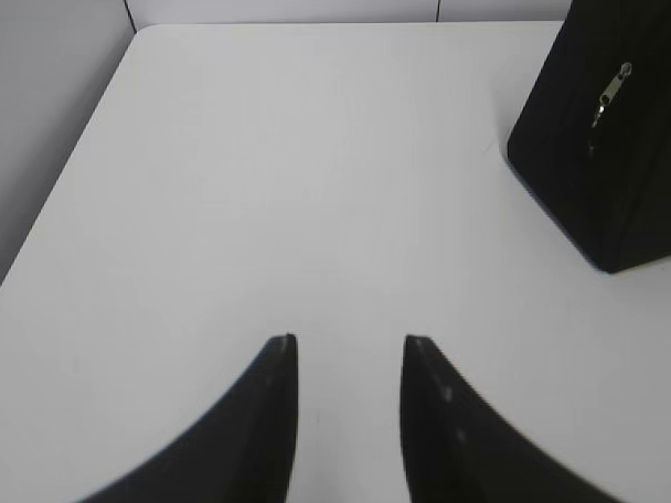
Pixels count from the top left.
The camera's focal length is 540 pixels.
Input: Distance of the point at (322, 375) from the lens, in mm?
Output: Depth: 370 mm.
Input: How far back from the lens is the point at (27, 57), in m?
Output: Maybe 0.492 m.
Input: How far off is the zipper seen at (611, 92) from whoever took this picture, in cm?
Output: I'd say 35.7 cm.
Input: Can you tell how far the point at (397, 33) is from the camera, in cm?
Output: Roughly 65.1 cm from the viewpoint.
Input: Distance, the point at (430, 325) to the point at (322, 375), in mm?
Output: Just about 86 mm.
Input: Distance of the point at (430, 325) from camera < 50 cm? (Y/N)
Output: Y.
